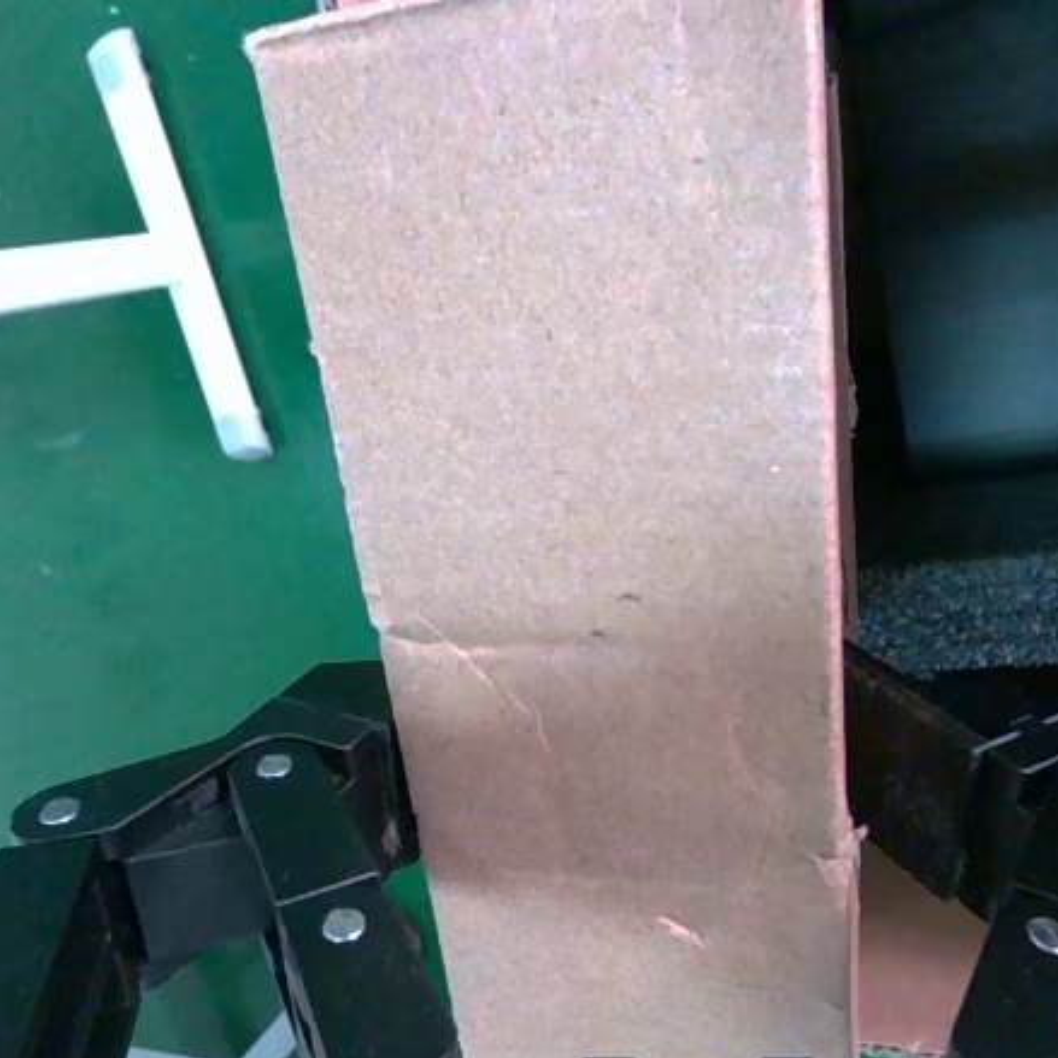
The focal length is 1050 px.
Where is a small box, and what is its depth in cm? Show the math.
Pixel: (594, 483)
Edge pixels: (357, 559), (843, 526)
Apparent size = √((843 − 357)² + (559 − 526)²) = 487 px
Real size ≈ 5.7 cm
Depth = focal length × real size ÷ apparent size = 1050 × 5.7 ÷ 487 = 12.3 cm
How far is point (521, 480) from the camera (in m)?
0.12
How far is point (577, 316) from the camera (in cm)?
11.1
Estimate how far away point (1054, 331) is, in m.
0.41
